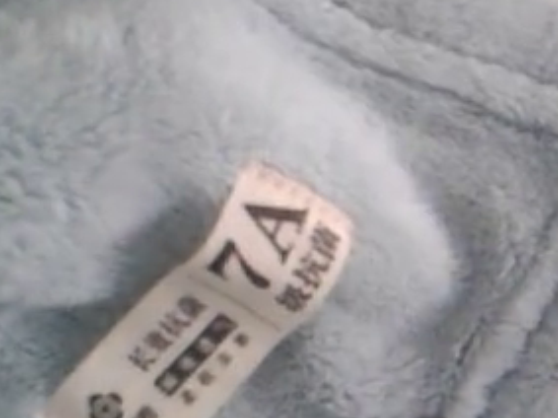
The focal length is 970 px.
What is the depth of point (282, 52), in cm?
15.5
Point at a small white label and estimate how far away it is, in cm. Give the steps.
Position in the image: (176, 357)
Edges: (153, 288), (251, 371)
Apparent size = sqrt((251 - 153)^2 + (371 - 288)^2) = 128 px
Real size: about 2.0 cm
Distance = focal length * real size / apparent size = 970 * 2.0 / 128 = 15.2 cm
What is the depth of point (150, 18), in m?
0.149
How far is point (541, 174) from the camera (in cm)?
15.8
